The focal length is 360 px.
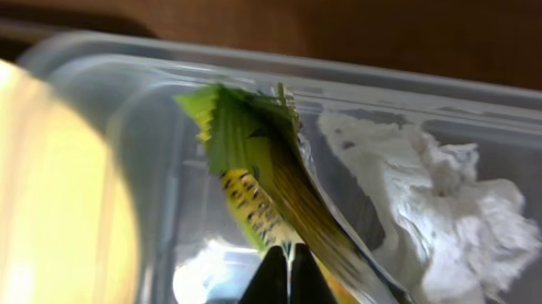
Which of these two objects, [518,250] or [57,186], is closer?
[518,250]

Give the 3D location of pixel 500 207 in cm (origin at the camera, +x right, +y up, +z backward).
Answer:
(10.0, -2.4, -14.9)

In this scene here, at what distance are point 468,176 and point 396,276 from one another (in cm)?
5.5

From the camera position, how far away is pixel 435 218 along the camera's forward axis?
146 millimetres

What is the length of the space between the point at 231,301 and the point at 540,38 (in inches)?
7.89

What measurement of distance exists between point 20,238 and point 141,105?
9.8cm

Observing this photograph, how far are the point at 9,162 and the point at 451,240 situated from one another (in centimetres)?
21.6

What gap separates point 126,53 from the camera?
0.588 ft

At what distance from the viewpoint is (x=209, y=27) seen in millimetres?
176

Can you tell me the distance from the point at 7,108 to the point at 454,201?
0.702 feet

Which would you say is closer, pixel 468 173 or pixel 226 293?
pixel 468 173

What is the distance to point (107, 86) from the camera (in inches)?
7.13

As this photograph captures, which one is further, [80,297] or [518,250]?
[80,297]

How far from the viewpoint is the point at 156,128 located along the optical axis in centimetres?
17.9

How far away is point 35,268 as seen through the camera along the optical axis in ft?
0.635

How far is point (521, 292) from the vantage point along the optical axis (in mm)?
176

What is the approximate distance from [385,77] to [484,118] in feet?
0.171

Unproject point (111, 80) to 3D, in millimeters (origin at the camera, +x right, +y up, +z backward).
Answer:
(-80, 36, -181)

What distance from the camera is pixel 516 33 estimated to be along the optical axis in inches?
6.50

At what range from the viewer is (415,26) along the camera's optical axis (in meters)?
0.169

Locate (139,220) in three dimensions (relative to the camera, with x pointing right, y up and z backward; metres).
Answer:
(-0.066, -0.035, -0.182)
